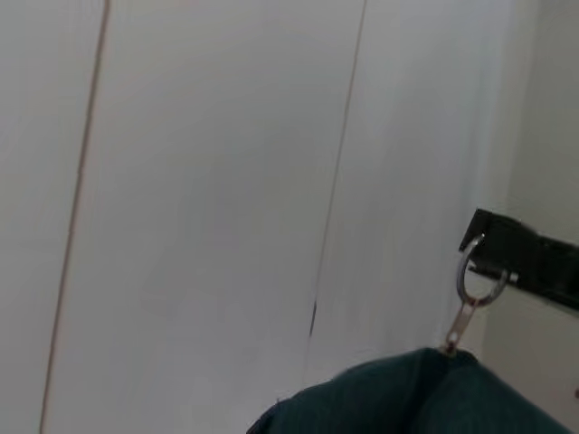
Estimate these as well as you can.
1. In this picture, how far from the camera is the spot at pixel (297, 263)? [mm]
~650mm.
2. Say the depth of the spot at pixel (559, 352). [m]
~1.56m.
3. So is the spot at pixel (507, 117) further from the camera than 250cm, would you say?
No.
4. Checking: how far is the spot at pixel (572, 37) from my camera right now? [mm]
~1583mm.
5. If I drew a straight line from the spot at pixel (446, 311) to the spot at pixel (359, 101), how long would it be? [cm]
~69cm.
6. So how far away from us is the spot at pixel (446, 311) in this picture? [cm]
~124cm.
